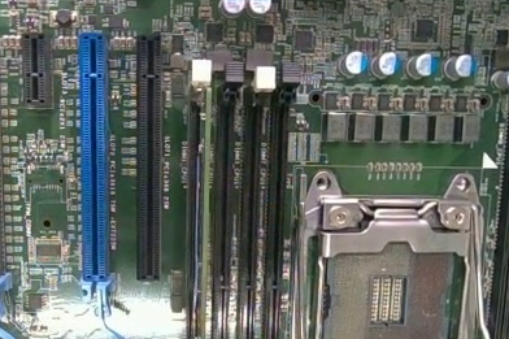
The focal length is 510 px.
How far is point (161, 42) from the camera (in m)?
0.191
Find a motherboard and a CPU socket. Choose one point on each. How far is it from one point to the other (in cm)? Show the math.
Motherboard: pixel (91, 150), depth ≈ 18.8 cm
CPU socket: pixel (387, 303), depth ≈ 20.5 cm
Offset in the image plane ≈ 13.1 cm
Depth offset = 20.5 - 18.8 = 1.7 cm
Straight-line distance = √(offset in the image plane² + depth offset²) = √(13.1² + 1.7²) = 13.2 cm
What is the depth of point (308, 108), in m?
0.196
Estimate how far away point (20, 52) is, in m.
0.190
